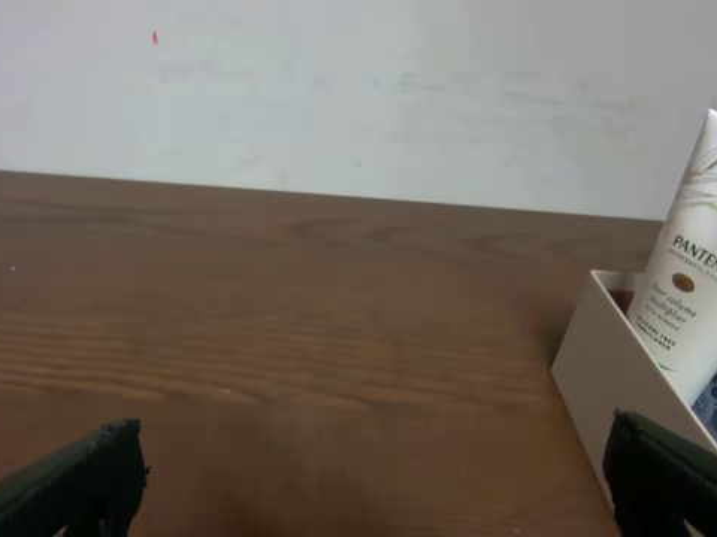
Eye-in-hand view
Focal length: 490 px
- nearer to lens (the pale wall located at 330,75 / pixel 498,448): pixel 498,448
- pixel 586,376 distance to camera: 30.9 cm
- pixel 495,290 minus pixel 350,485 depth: 19.0 cm
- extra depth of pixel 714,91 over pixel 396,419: 24.1 cm
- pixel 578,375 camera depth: 32.1 cm
